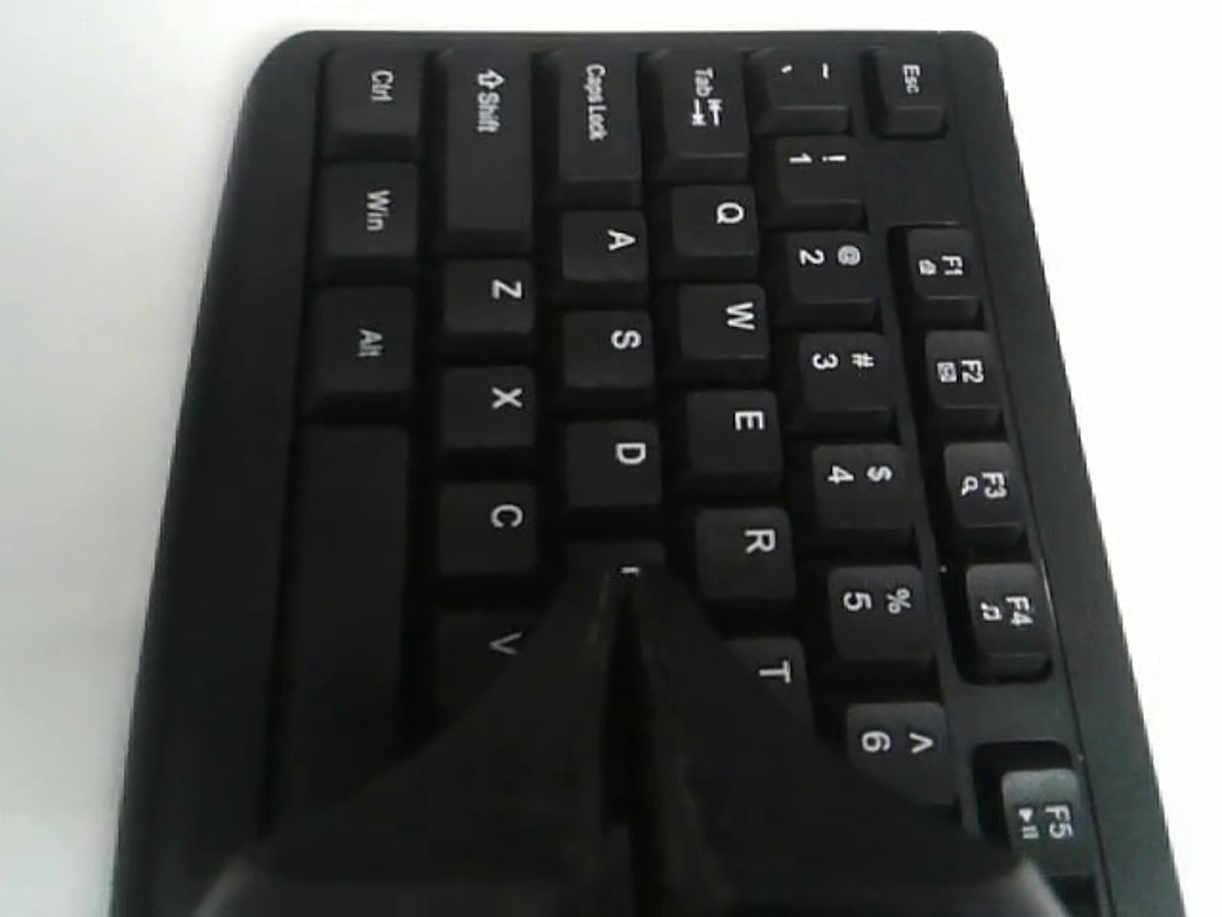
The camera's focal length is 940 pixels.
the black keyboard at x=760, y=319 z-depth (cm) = 15.1
